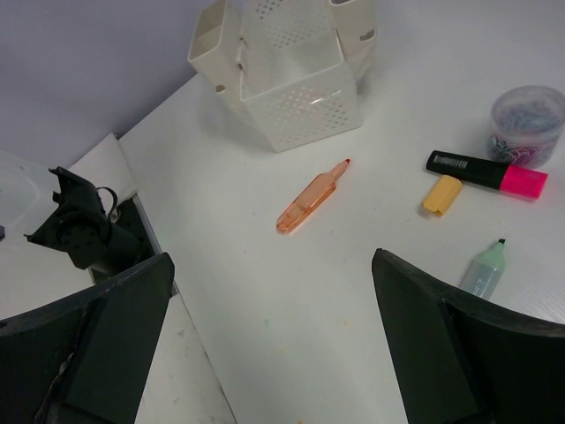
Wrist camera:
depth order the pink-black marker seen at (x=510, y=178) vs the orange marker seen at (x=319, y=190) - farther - the orange marker
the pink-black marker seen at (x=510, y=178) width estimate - 0.025 metres
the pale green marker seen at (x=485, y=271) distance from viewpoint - 0.296 metres
